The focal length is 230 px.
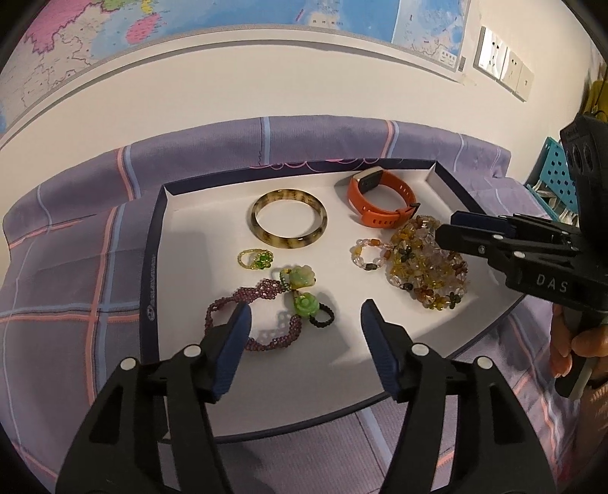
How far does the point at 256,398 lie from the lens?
0.107 metres

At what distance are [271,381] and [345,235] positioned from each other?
0.401ft

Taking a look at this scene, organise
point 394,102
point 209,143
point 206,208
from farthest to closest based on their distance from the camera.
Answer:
point 394,102 → point 209,143 → point 206,208

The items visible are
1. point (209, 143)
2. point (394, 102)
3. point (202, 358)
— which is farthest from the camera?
point (394, 102)

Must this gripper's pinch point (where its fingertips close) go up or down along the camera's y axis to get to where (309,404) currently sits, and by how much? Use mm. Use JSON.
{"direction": "down", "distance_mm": 53}

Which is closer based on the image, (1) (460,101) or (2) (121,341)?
(2) (121,341)

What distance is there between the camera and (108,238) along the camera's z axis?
15.6 cm

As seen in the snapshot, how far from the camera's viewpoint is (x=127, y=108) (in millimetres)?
165

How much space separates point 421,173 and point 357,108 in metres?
0.116

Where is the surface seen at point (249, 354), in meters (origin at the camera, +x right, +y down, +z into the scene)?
(-0.033, 0.063, 0.123)

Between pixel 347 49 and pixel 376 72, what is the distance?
5.0 cm

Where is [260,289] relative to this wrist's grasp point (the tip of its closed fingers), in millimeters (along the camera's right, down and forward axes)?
(-29, -6, 19)

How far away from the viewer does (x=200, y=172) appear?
0.234 m

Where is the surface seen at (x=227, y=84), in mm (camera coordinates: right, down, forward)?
(-83, -170, 194)

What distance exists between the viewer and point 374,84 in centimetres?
23.5

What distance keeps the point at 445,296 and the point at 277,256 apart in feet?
0.426

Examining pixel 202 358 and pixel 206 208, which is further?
pixel 206 208

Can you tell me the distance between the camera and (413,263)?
0.161 m

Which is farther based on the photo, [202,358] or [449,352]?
[449,352]

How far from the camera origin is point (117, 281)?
138mm

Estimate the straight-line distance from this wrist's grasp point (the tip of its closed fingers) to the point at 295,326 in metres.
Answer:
0.015

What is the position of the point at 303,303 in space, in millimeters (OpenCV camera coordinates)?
(-1, 34, 135)

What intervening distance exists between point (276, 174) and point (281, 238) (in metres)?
0.067

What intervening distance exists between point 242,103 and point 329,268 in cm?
20.0

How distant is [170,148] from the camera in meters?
0.206

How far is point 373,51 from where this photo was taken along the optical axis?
0.648 feet

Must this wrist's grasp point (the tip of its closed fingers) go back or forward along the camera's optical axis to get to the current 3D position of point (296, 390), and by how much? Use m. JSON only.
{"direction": "back", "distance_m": 0.018}
